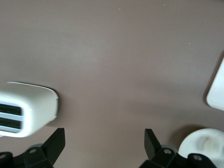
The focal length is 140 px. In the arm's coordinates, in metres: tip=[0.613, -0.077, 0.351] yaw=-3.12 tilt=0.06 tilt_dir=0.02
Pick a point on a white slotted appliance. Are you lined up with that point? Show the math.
White slotted appliance: pixel (28, 108)
Spot straight below the gripper: (116, 93)
Error right in the picture ≈ -0.240 m
Error up in the picture ≈ -0.016 m
Picture right, in the arm's axes = (cos(yaw), sin(yaw)) = (cos(-3.12), sin(-3.12)) = (-1.000, -0.022)
Picture up, in the arm's axes = (-sin(yaw), cos(yaw)) = (0.022, -1.000)
Move = error right * picture right + error up * picture up = -0.240 * (-1.000, -0.022) + (-0.016) * (0.022, -1.000) = (0.240, 0.021) m
Goal = tip + move = (0.613, -0.077) + (0.240, 0.021) = (0.853, -0.056) m
Distance to move = sqrt(0.240^2 + 0.021^2) = 0.241 m
Lined up (within 0.02 m)? 0.241 >= 0.02, so no
